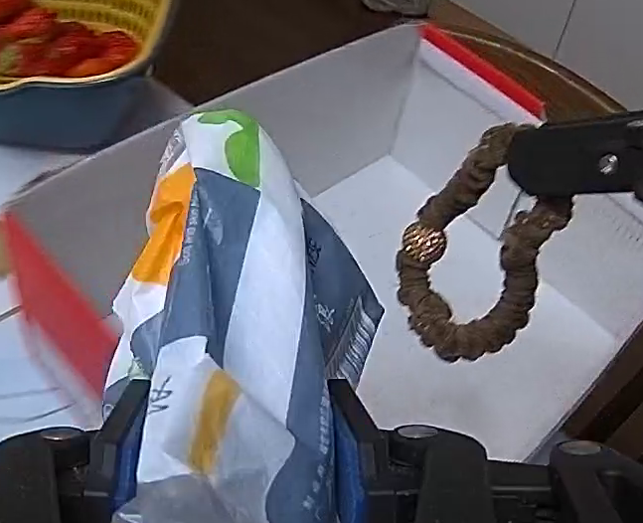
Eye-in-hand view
1. Which is at a greater distance from the camera, the spot at (124, 38) or the spot at (89, 208)?
spot at (124, 38)
2. Give the pixel coordinates of a snack bag.
(246, 274)
3. How far does the camera sit from the spot at (197, 84)? (in cm) Digits only.
175.7
